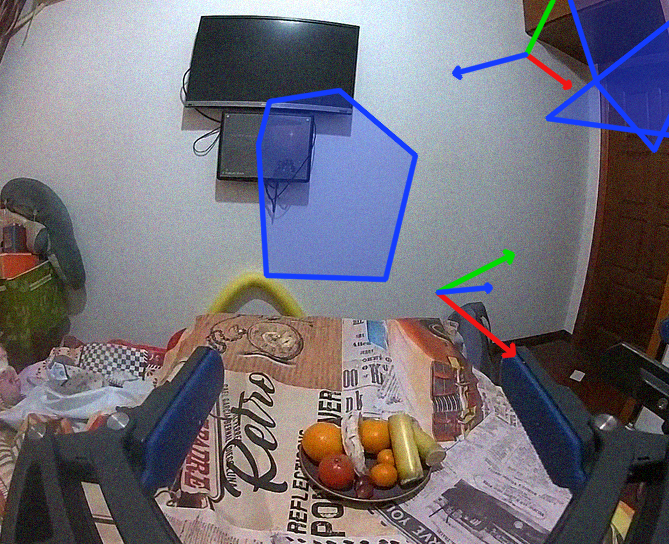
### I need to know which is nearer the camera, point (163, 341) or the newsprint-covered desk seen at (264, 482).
The newsprint-covered desk seen at (264, 482)

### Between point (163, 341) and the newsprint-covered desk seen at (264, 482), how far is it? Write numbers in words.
One hundred thirty-three centimetres

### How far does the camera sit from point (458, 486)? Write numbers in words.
Forty centimetres

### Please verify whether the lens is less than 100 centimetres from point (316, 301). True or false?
False

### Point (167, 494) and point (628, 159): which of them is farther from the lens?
Point (628, 159)

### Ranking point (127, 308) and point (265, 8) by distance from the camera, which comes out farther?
Point (127, 308)

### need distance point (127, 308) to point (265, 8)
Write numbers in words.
One hundred fifty-six centimetres

